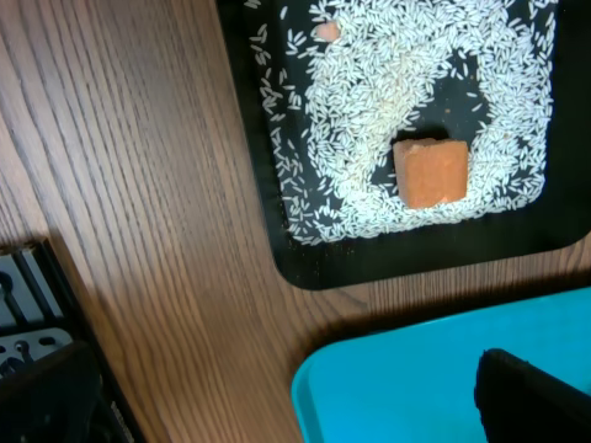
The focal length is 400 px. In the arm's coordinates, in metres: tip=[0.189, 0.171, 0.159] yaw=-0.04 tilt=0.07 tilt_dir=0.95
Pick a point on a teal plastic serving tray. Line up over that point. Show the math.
Teal plastic serving tray: at (383, 385)
Spot straight below the gripper: (276, 174)
Offset right in the picture ≈ 0.086 m
Offset up in the picture ≈ -0.178 m
Picture right, in the arm's axes = (cos(yaw), sin(yaw)) = (cos(-0.04), sin(-0.04)) = (0.999, -0.040)
Picture up, in the arm's axes = (-sin(yaw), cos(yaw)) = (0.040, 0.999)
Move = offset right × picture right + offset up × picture up = 0.086 × (0.999, -0.040) + (-0.178) × (0.040, 0.999) = (0.079, -0.181) m
Target = tip + move = (0.189, 0.171) + (0.079, -0.181) = (0.268, -0.010) m
Distance to move = √(0.079² + (-0.181)²) = 0.197 m
Lined up already (within 0.02 m)? 0.197 ≥ 0.02, so no
